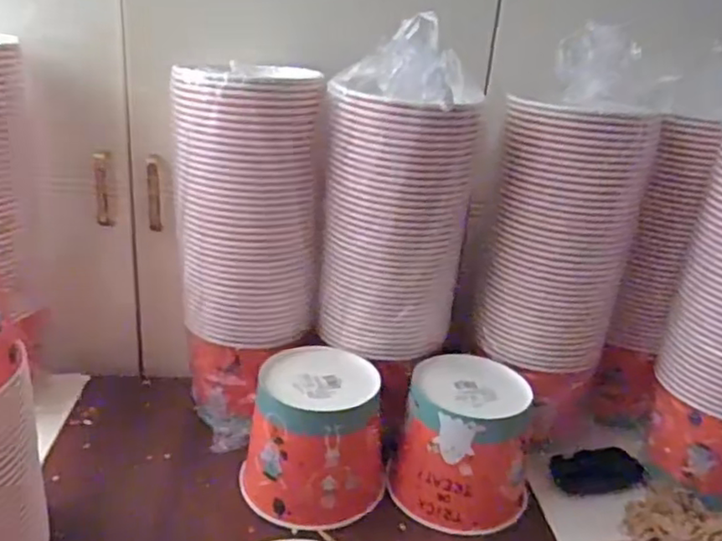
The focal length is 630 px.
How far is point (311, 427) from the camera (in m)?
0.625
